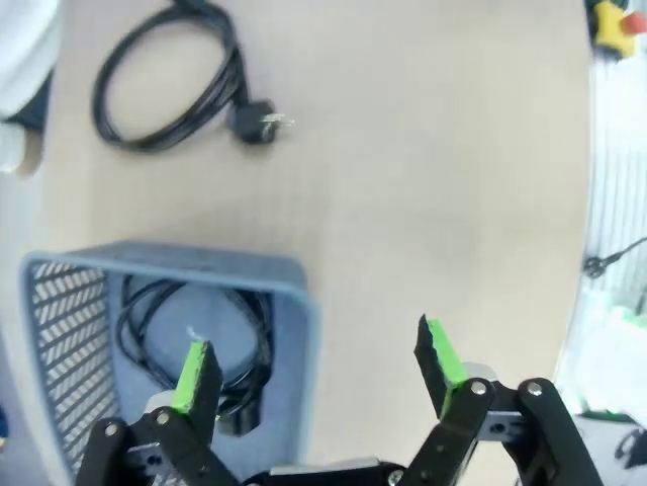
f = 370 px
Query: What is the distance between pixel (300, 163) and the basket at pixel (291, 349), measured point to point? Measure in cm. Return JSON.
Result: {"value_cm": 17.5}
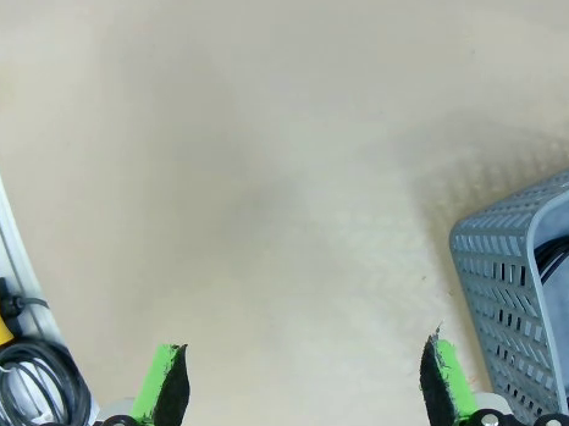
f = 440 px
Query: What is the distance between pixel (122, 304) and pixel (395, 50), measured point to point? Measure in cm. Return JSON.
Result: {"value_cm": 28.5}
